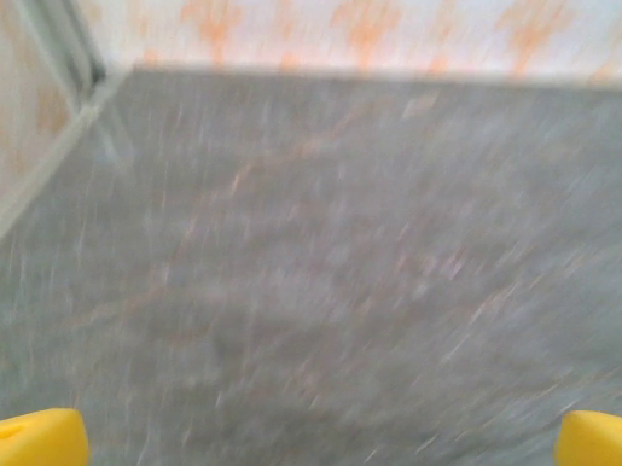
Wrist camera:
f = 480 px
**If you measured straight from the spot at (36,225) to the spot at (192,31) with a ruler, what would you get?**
243 millimeters.

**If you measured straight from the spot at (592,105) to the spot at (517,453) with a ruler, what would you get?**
296 millimeters.

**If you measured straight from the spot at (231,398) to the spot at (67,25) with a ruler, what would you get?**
405 millimeters.

